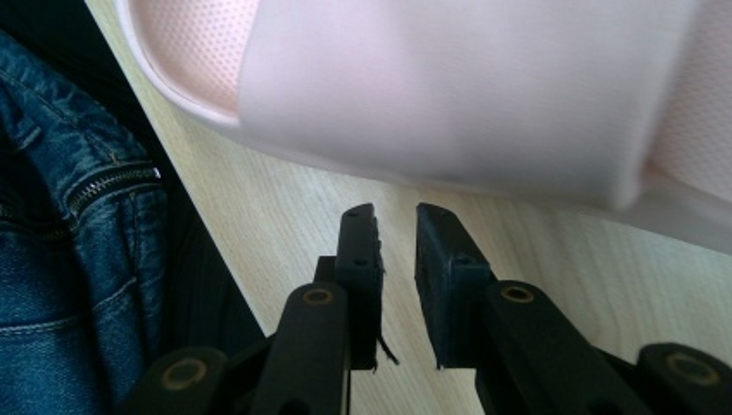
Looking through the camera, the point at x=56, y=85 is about 9 inches away.
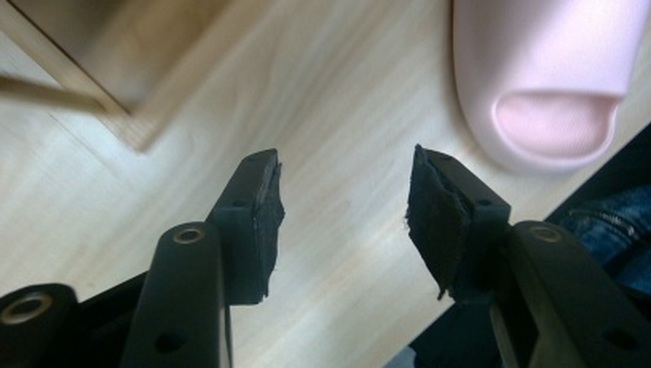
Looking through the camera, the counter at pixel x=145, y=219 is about 11 inches away.
